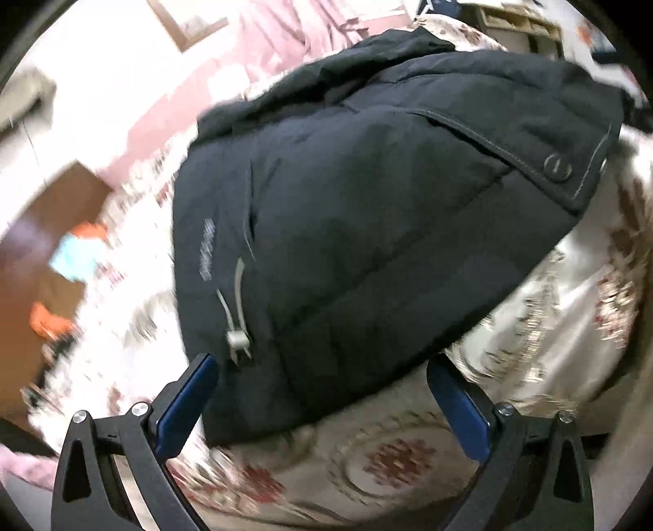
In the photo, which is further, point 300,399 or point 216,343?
point 216,343

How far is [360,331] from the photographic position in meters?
0.114

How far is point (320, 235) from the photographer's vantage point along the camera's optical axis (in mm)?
135

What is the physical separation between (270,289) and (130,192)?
1.307m

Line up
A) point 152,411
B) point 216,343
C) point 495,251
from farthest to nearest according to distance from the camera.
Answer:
point 216,343 > point 495,251 > point 152,411

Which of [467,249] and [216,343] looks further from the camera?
[216,343]

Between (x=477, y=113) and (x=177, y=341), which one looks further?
(x=177, y=341)

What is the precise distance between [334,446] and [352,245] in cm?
11.4

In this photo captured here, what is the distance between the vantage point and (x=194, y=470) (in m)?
0.121

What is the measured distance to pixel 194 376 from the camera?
8.8 centimetres

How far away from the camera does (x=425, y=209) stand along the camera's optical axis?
4.50 inches

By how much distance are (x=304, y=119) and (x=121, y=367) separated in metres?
0.311

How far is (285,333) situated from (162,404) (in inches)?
2.92

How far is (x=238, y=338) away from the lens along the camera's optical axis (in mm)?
135

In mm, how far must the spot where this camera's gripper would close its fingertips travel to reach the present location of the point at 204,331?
84

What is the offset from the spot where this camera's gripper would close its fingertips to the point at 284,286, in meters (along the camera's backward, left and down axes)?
(-0.006, 0.020, -0.034)

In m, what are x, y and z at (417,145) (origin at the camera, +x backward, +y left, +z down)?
(-0.127, -0.057, -0.083)

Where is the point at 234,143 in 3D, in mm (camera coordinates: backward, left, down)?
(-268, 111, -177)

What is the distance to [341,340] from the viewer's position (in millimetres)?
117

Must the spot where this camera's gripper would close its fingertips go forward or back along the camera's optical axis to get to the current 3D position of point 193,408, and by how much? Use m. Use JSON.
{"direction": "back", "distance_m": 0.048}

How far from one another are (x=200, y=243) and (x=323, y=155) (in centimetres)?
12.2

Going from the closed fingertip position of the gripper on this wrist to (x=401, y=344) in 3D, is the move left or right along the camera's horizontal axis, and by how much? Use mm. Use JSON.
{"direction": "right", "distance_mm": 35}

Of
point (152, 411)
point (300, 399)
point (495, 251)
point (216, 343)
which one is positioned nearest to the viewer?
point (152, 411)

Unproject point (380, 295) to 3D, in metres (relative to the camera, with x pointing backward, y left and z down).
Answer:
(-0.114, -0.027, 0.005)

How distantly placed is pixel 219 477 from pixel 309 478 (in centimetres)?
6.1

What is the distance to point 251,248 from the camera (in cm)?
16.2

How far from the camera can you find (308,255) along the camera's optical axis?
0.135 metres
